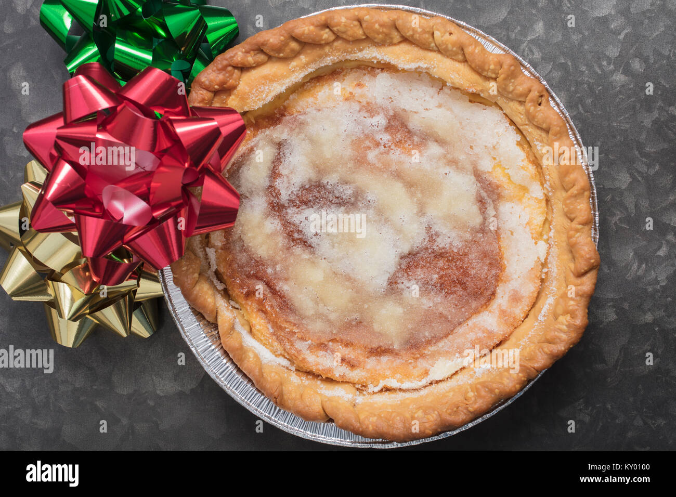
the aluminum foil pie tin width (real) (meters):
0.239
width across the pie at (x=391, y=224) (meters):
0.231
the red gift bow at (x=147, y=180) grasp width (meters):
0.095
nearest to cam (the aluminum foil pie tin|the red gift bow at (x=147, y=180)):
red gift bow
